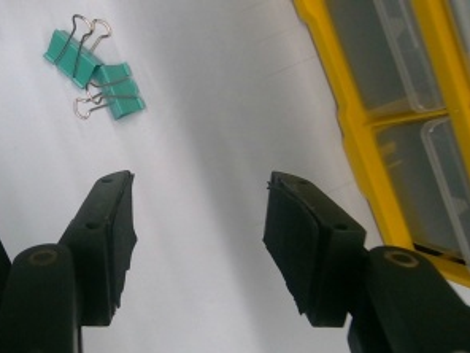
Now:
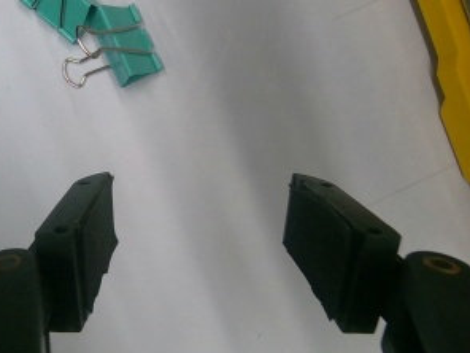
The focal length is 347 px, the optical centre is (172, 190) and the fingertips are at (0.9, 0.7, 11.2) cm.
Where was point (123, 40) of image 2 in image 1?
[117, 89]
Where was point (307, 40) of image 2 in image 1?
[248, 90]
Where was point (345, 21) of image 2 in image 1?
[275, 78]
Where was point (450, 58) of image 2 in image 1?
[344, 107]
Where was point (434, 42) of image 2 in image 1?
[336, 95]
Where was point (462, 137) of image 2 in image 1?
[356, 163]
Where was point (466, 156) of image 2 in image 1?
[359, 176]
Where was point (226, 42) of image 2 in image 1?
[191, 89]
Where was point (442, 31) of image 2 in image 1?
[338, 89]
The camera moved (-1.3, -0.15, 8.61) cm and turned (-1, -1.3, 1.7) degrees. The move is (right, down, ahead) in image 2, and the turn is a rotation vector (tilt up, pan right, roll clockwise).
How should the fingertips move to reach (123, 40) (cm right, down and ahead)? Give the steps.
Match in image 1: (117, 89)
Lens distortion: small
With the camera's turn undone = (117, 89) rotated by (1, 1.3, -1.7) degrees = (122, 84)
Disparity in y = 84 - 40 = 44 px
Pixels from centre = 84 - 190 = -106 px
Depth = (focal length * move down - pixels from centre * move ahead) / disparity = (347 * (-0.15) - (-106) * 8.61) / 44 = (-52.05 - (-912.66)) / 44 = 860.61 / 44 = 19.6 cm
Right of the camera = (x - centre x) * depth / focal length = (123 - 172) * 19.6 / 347 = -2.8 cm
Down from the camera = (y - centre y) * depth / focal length = (40 - 190) * 19.6 / 347 = -8.5 cm
From the fingertips = (right, down, depth) - fingertips = (-2.8, -8.5, 19.6) - (0.9, 0.7, 11.2) = (-3.7, -9.2, 8.4) cm
If I closed now, would that point be between the fingertips? no
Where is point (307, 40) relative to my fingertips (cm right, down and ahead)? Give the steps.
Match in image 1: (248, 90)
Lens distortion: small
With the camera's turn undone = (248, 90) rotated by (1, 1.3, -1.7) degrees = (254, 81)
Disparity in x = 254 - 307 = -53 px
Pixels from centre = 254 - 172 = 82 px
Depth = (focal length * move right - pixels from centre * move ahead) / disparity = (347 * (-1.3) - 82 * 8.61) / (-53) = (-451.1 - 706.02) / (-53) = -1157.12 / (-53) = 21.8 cm
Right of the camera ~ 8.6 cm
Down from the camera ~ -9.6 cm
From the fingertips = (right, down, depth) - fingertips = (8.6, -9.6, 21.8) - (0.9, 0.7, 11.2) = (7.7, -10.3, 10.6) cm
If I closed now, would that point be between the fingertips? no
